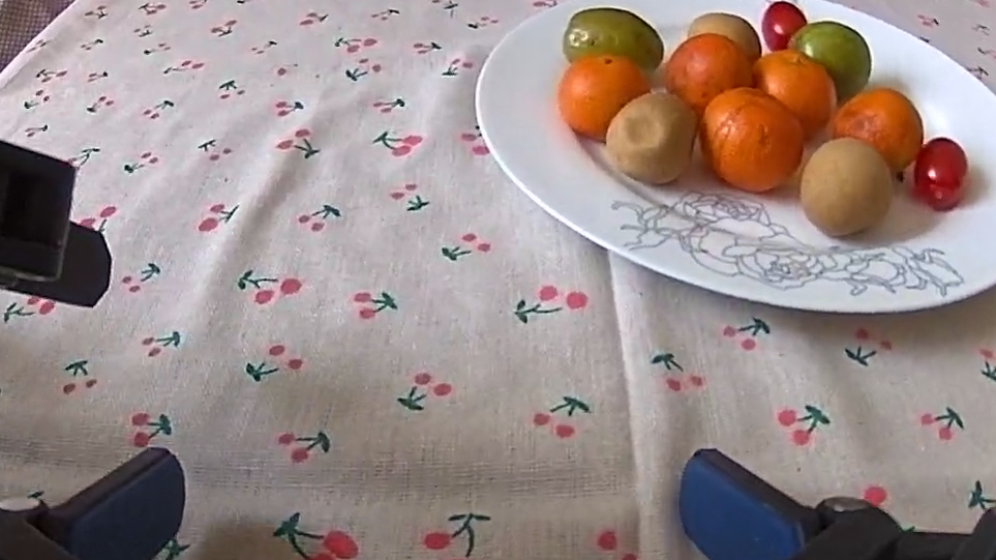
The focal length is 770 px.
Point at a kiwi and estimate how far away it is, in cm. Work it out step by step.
Position in the image: (650, 138)
Endpoints: (608, 128), (692, 145)
Apparent span = √((692 - 608)² + (145 - 128)²) = 86 px
Real span ≈ 2.5 cm
Depth = focal length · real span / apparent span = 770 · 2.5 / 86 = 22.4 cm
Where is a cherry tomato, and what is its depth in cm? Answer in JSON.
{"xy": [943, 166], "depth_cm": 20.0}
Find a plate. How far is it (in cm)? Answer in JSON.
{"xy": [742, 245], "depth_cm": 19.5}
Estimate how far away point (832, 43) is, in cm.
24.1
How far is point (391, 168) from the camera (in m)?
0.254
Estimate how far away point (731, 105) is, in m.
0.211
